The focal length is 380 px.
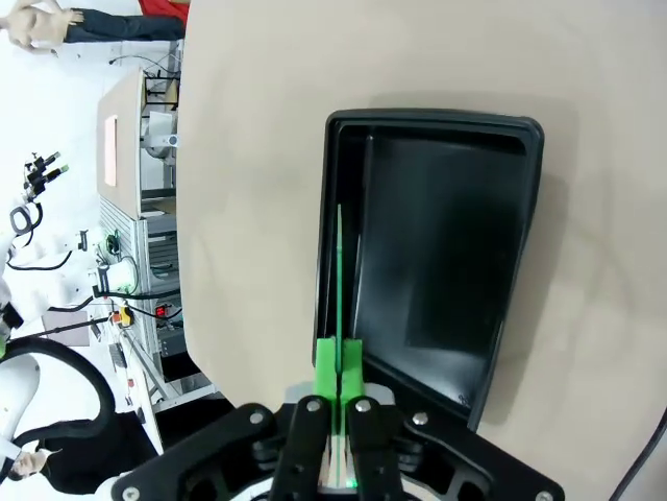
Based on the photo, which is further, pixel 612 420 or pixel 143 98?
pixel 143 98

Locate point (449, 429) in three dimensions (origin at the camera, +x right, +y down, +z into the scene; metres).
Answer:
(0.032, 0.047, 0.094)

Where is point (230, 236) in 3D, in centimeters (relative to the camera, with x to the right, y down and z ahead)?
(-11.7, -2.7, 40.9)

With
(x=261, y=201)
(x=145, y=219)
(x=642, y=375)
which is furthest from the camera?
(x=145, y=219)

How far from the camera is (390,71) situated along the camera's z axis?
22.4 cm

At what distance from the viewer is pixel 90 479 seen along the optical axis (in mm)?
1658

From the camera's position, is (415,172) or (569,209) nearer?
(569,209)

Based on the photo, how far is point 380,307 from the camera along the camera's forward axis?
0.853 feet

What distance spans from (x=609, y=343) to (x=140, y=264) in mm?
1508

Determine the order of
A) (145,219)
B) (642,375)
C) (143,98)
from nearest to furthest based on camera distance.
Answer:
(642,375) → (143,98) → (145,219)

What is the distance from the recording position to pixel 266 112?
329 millimetres

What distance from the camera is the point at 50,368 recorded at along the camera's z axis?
218.7 centimetres

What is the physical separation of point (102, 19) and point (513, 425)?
2.928 meters

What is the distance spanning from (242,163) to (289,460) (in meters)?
0.335

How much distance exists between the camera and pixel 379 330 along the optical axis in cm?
26.3

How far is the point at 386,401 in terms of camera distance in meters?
0.119

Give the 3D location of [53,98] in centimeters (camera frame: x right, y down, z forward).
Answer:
(-210.5, -121.0, 202.7)

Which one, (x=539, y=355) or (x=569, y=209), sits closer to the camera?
(x=569, y=209)

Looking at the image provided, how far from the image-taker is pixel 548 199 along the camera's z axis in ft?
0.550

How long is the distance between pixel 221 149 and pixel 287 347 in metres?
0.230

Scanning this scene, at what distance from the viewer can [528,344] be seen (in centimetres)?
18.6

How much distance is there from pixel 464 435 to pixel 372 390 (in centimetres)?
4.3

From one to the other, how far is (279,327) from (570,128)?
303 mm
